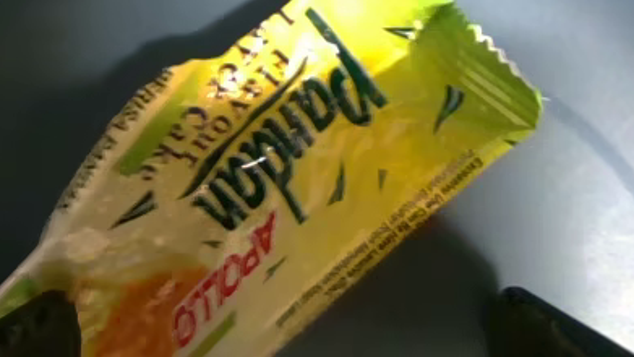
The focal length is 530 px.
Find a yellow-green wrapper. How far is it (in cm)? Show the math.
Pixel: (292, 146)
Edge pixels: (81, 328), (457, 6)
Size in pixels = sqrt((457 - 81)^2 + (328 - 6)^2) = 495 px
Actual size ≈ 8.7 cm
Depth = focal length * actual size / size in pixels = 530 * 8.7 / 495 = 9.3 cm
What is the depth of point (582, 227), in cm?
9.8
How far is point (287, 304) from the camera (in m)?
0.089
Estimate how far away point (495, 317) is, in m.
0.093
